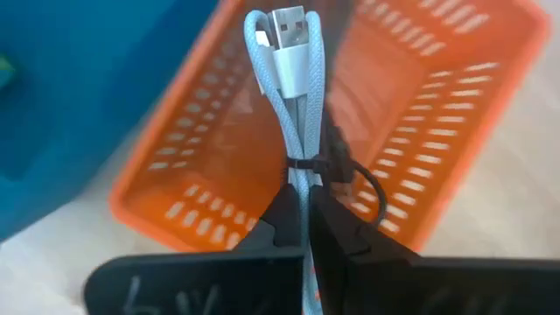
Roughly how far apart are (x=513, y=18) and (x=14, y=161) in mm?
243

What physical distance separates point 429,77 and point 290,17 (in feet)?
0.354

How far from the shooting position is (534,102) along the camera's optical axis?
181 mm

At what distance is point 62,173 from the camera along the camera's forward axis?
150 mm

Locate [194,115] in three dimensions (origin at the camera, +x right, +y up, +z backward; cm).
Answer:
(-3.7, 1.8, -12.5)

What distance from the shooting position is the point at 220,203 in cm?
15.6

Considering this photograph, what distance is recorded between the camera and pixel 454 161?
120 mm

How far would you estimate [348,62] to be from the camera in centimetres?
16.3

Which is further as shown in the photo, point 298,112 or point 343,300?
point 298,112

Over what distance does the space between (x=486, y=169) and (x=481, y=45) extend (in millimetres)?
87

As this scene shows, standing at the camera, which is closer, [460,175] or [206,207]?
[460,175]

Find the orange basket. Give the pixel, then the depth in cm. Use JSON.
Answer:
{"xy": [437, 114], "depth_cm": 14.5}

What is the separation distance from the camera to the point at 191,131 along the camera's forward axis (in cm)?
13.3

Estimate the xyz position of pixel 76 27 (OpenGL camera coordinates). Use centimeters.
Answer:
(-10.5, 6.7, -14.7)

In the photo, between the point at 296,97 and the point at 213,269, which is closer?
the point at 213,269

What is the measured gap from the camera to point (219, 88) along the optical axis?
0.135 m

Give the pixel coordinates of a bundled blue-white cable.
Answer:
[296,104]

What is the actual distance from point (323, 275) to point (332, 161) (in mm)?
61

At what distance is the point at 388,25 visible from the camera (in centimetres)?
15.9
